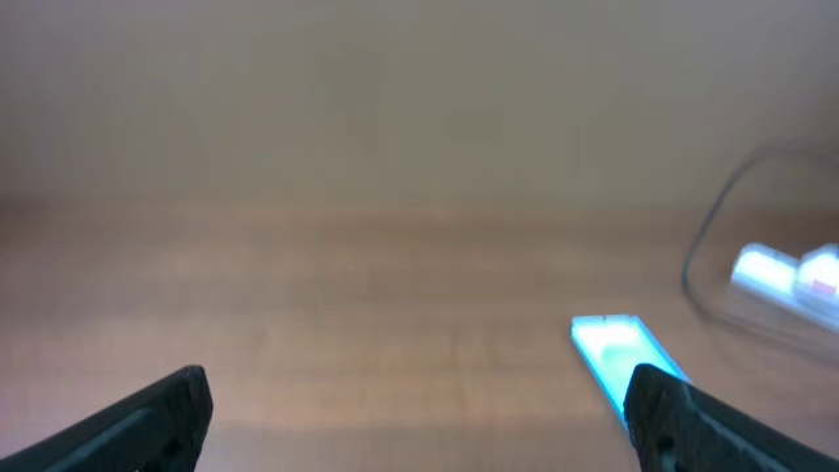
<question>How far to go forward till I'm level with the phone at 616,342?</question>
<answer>23.3 centimeters</answer>
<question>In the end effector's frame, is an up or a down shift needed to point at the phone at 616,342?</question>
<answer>down</answer>
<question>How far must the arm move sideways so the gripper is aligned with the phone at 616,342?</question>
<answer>18.0 centimeters to the right</answer>
